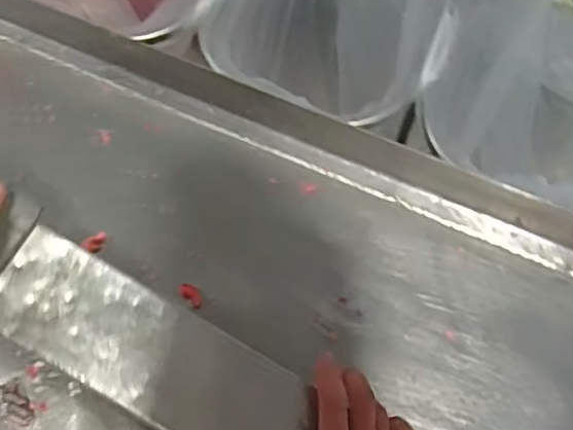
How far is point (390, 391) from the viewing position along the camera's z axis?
724 millimetres

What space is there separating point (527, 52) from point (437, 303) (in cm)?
40.2

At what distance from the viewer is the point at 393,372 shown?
0.731 m

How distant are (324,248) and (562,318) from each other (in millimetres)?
271

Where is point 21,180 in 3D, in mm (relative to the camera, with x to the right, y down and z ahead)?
(-328, -42, 800)

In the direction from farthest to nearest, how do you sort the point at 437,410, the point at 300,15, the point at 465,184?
the point at 300,15, the point at 465,184, the point at 437,410

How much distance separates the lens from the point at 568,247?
0.805m

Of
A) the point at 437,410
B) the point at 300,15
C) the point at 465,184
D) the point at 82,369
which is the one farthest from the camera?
the point at 300,15

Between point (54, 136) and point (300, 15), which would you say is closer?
point (54, 136)

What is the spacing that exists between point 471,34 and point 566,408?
0.469 meters

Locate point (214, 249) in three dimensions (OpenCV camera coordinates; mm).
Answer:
(-83, 39, 759)

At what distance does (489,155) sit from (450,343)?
340mm

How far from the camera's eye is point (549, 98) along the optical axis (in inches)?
38.72

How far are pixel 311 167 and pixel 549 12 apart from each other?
0.414 metres

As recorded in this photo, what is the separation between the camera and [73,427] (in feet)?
2.258

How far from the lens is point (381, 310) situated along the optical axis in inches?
29.77

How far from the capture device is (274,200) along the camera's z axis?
778 mm

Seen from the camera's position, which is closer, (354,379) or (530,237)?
(354,379)

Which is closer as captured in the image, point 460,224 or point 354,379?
point 354,379

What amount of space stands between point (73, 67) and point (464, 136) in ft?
1.714

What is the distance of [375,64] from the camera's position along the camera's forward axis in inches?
43.37

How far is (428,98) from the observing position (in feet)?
2.701

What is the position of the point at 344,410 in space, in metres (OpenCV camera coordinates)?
(0.045, 0.153, 0.540)
